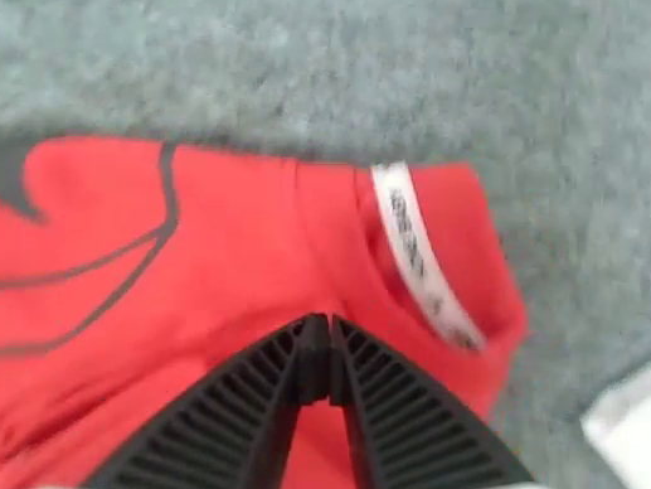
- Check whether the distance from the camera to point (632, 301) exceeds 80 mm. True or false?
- True.
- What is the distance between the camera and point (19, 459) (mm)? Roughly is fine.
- 156 mm.
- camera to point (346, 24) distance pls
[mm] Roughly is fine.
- 179 mm.
